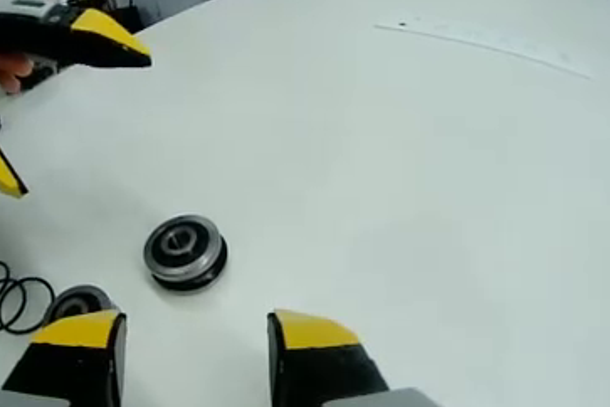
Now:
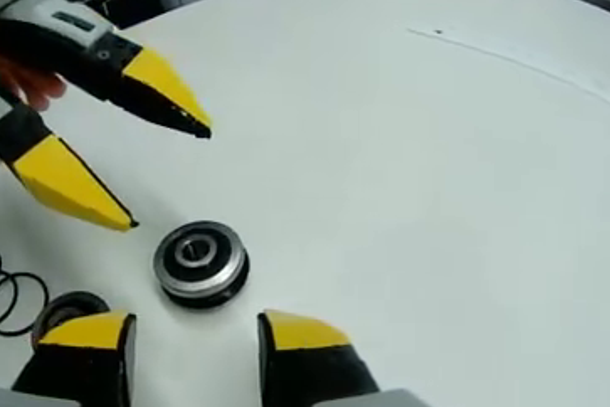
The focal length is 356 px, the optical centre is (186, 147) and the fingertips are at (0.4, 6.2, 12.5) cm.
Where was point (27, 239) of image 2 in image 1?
[30, 246]
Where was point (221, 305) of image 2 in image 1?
[205, 286]
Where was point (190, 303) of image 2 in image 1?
[176, 286]
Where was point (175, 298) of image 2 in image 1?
[162, 282]
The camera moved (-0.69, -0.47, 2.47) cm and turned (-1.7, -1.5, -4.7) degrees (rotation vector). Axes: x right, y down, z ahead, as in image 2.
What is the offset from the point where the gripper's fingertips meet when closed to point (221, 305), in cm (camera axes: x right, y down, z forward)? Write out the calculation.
In image 1: (205, 286)
Lens distortion: too large to triangulate
Depth ≈ 14.8 cm
Right of the camera ≈ 1.6 cm
Down from the camera ≈ 7.1 cm
From the fingertips = (right, down, depth) − fingertips = (1.6, 7.1, 14.8) − (0.4, 6.2, 12.5) = (1.2, 0.9, 2.3) cm
Is that point where the fingertips would close? no
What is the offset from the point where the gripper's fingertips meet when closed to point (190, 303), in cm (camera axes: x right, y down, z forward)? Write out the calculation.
In image 1: (176, 286)
Lens distortion: too large to triangulate
Depth ≈ 14.6 cm
Right of the camera ≈ 0.2 cm
Down from the camera ≈ 6.9 cm
From the fingertips = (right, down, depth) − fingertips = (0.2, 6.9, 14.6) − (0.4, 6.2, 12.5) = (-0.2, 0.7, 2.1) cm
Is that point where the fingertips would close? no
